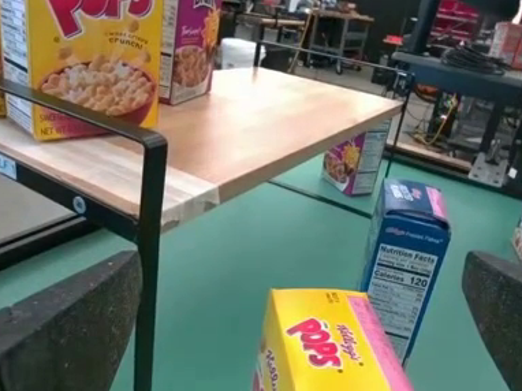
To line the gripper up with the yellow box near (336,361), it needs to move 1.4 cm right.
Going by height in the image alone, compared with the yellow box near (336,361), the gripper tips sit higher.
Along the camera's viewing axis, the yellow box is 14.9 cm out.
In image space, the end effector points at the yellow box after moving down.
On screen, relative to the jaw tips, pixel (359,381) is lower.
